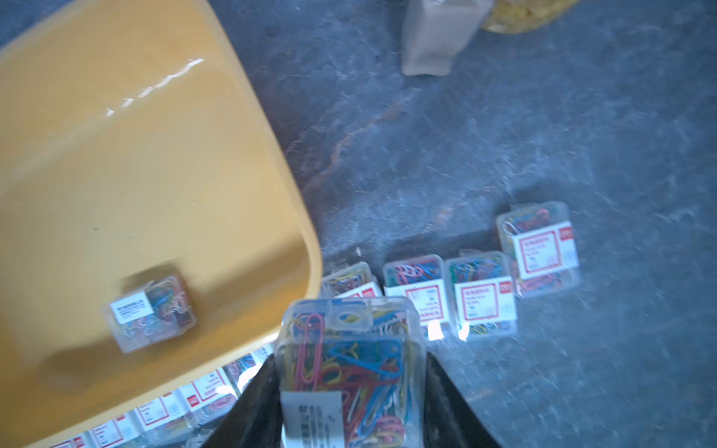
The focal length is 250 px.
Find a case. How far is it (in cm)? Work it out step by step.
Position in the image: (349, 344)
Edges: (277, 370), (424, 372)
Size in the image = √((424 - 277)² + (372 - 370)²) = 147 px
True size ≈ 4.1 cm
Depth = focal length · true size / size in the image = 250 · 4.1 / 147 = 7.0 cm
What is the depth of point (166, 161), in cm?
23.8
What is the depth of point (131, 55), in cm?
20.2
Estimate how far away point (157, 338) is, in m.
0.233
